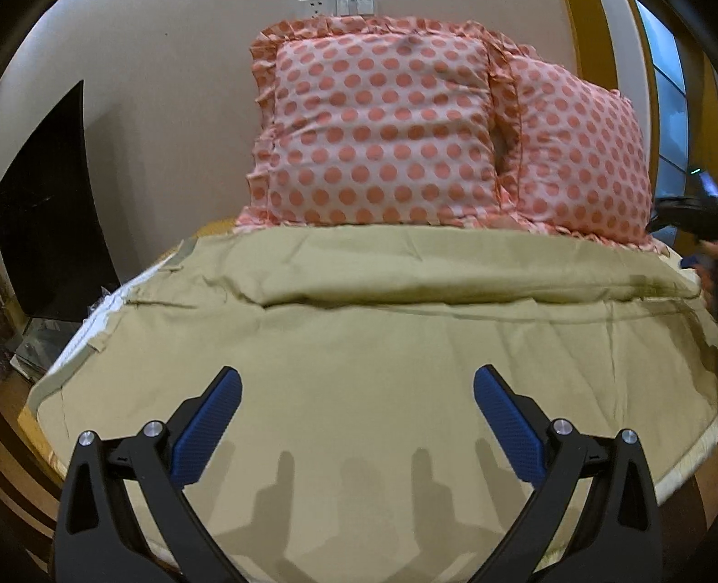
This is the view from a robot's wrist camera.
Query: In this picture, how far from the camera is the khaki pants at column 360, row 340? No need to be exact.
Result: That's 9 in.
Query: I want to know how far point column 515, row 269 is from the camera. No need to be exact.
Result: Close to 11 in.
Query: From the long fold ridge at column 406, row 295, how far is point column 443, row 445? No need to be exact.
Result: It comes to 6 in.
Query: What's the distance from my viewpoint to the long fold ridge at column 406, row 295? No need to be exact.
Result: The long fold ridge at column 406, row 295 sits about 10 in away.
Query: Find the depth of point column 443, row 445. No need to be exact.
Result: I'd say 5 in.
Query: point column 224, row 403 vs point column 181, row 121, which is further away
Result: Point column 181, row 121 is farther.
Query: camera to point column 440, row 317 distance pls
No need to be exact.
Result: I'd estimate 9 in.
